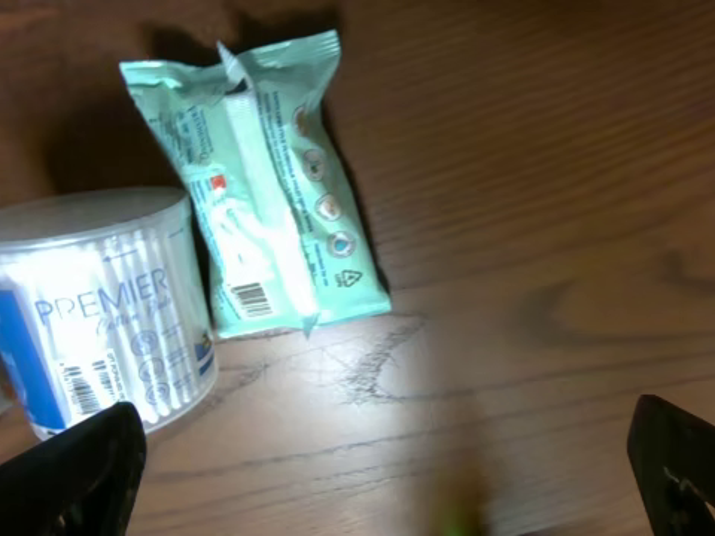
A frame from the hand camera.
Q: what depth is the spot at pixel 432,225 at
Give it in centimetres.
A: Roughly 23.3cm
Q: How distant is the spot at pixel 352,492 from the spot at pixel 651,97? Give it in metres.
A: Roughly 0.262m
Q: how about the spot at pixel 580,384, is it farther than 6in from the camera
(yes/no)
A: Yes
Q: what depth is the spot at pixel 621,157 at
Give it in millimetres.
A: Roughly 222mm
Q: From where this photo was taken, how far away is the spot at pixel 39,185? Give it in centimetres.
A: Roughly 22.5cm
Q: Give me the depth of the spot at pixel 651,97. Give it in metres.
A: Roughly 0.213m
